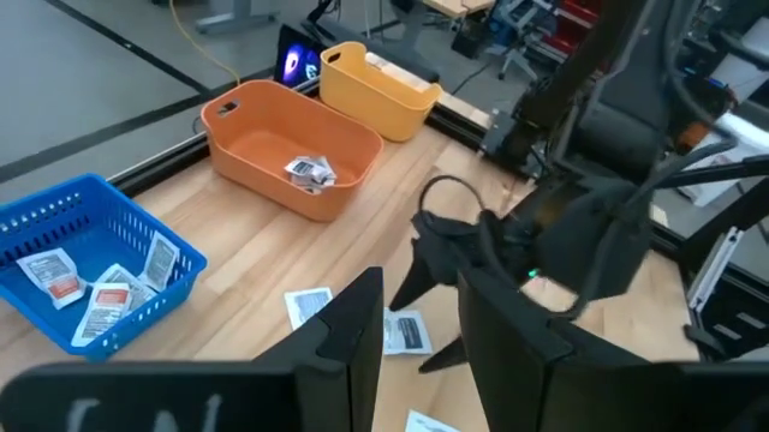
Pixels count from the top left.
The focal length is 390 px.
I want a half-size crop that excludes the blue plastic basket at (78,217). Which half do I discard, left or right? left
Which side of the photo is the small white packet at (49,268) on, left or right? left
